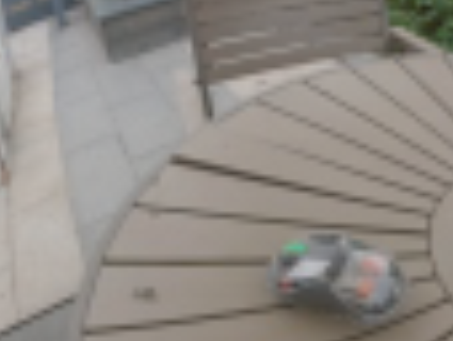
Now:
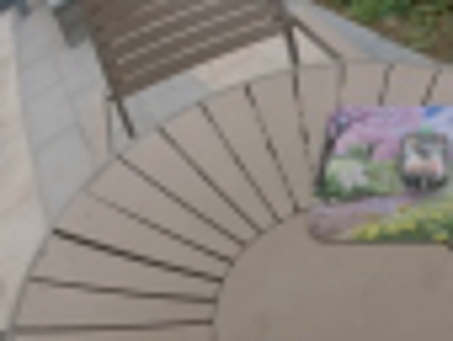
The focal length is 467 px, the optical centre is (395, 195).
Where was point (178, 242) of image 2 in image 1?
[362, 177]
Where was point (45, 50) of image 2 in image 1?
[83, 61]
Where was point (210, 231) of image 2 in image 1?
[402, 171]
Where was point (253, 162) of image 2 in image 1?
[430, 118]
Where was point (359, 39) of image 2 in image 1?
hidden
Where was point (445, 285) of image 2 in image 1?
out of view
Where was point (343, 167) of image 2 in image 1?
out of view
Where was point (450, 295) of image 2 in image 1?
out of view
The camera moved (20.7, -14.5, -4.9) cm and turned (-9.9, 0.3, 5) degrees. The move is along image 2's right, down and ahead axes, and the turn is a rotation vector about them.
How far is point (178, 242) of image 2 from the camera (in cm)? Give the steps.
Same point in image 1: (362, 177)
Lens distortion: too large to triangulate
Depth by eye ~ 49.1 cm
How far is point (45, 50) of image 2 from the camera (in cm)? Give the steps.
Same point in image 1: (83, 61)
Lens distortion: too large to triangulate
Depth by eye ~ 251.5 cm
